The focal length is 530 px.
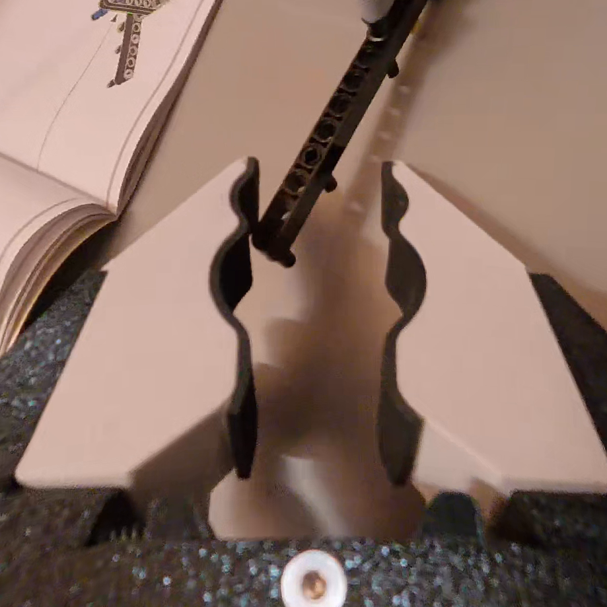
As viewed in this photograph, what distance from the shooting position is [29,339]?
84mm

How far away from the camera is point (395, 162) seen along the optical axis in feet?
0.446

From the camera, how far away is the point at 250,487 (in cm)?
15.4

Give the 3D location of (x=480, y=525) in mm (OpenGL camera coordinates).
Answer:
(19, -23, -62)

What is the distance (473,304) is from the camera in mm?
89

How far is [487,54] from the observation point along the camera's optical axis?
14.4cm

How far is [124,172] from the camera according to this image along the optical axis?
177 mm

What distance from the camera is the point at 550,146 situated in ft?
0.444

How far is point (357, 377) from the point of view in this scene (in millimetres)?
147

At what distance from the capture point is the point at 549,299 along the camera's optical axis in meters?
0.089
